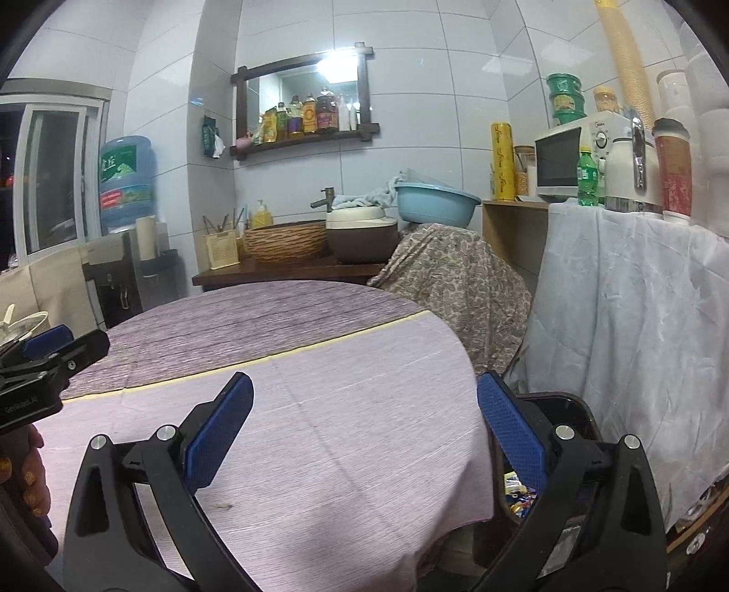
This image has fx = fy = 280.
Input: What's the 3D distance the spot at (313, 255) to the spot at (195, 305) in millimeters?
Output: 520 mm
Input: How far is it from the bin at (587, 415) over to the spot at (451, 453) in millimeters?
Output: 383 mm
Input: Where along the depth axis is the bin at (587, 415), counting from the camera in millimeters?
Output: 364 mm
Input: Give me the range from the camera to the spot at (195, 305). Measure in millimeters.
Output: 614 mm
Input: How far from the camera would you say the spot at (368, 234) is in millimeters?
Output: 878 mm
